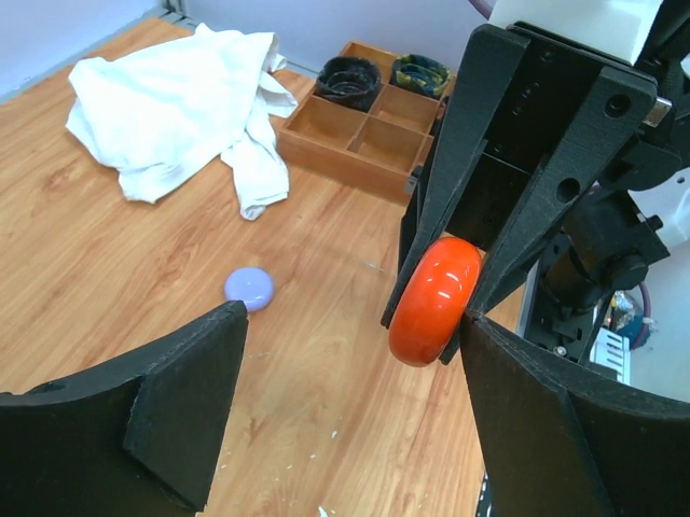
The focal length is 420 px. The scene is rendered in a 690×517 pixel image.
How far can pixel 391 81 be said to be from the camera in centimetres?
61.7

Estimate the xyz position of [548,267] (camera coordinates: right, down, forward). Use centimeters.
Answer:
(23.2, 0.6, 49.5)

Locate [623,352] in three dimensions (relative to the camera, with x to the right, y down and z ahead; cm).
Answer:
(30.6, 10.2, 46.8)

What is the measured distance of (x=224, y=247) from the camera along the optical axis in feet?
1.545

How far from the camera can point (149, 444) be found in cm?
8.2

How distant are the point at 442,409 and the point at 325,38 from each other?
63.1cm

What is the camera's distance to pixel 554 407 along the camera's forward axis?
0.077m

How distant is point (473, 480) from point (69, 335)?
0.394 m

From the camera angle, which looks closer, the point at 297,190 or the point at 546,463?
the point at 546,463

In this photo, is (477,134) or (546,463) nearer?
(546,463)

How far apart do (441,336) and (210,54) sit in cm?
57.4

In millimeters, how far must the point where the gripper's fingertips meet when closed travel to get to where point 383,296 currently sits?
318

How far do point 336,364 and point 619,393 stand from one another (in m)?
0.353

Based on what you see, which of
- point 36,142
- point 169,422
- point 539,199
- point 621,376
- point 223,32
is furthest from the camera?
point 223,32

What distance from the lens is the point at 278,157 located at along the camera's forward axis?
0.544 meters

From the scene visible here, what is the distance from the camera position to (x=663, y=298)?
0.523 metres

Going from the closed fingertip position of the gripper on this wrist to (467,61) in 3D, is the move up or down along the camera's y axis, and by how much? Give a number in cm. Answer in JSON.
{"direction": "up", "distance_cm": 9.7}

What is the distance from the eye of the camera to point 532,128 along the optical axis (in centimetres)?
17.8

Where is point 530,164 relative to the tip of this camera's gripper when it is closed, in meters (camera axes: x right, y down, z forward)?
(0.080, -0.062, 0.037)

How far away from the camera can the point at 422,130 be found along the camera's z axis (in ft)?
2.000

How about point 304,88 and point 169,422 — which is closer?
point 169,422

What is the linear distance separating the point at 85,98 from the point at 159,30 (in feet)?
0.883

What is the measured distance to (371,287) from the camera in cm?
47.0

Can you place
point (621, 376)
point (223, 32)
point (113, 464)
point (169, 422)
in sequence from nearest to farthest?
point (113, 464) < point (169, 422) < point (621, 376) < point (223, 32)

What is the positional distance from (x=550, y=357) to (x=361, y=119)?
51.8cm

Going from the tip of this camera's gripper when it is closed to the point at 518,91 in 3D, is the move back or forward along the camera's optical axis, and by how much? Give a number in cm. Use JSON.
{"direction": "forward", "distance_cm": 2.3}

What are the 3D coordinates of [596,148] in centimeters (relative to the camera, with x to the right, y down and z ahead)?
(9.1, -4.2, 15.4)
